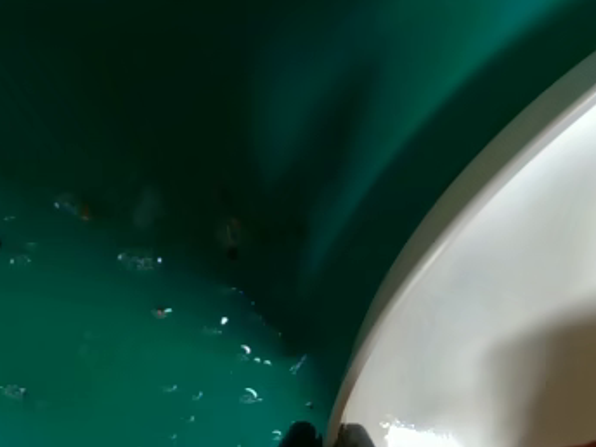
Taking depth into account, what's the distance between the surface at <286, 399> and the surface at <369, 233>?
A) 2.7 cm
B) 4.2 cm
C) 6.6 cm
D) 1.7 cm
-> B
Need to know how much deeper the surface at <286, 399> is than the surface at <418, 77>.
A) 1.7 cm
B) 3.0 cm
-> B
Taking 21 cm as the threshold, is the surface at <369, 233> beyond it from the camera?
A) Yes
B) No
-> B
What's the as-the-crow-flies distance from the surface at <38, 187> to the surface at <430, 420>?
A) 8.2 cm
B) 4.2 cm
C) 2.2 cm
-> A
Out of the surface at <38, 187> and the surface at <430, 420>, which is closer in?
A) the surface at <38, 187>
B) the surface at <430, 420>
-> A
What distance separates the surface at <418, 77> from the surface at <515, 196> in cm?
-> 2.5 cm
